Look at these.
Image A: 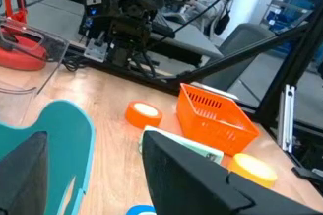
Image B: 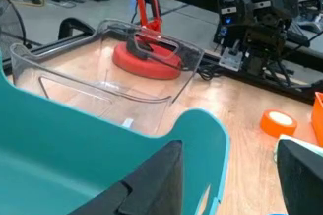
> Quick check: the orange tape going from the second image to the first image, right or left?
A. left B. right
A
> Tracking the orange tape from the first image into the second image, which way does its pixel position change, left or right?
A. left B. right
B
